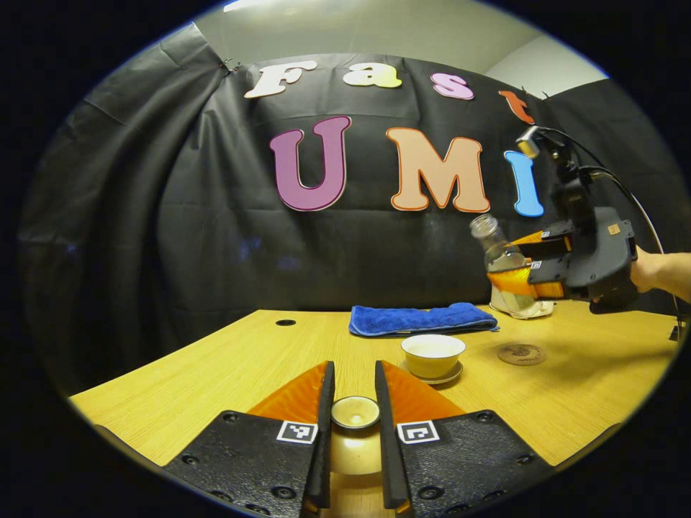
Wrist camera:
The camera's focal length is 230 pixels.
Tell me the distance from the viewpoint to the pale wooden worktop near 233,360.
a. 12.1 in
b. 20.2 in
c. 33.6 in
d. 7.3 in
a

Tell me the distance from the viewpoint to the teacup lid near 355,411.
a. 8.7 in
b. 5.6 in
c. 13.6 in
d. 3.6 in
d

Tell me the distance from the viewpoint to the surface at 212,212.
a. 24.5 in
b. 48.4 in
a

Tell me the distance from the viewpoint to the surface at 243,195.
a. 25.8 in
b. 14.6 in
a

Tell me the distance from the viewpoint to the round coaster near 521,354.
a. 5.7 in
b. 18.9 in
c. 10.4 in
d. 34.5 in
c

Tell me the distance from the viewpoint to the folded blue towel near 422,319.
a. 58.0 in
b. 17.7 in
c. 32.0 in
b

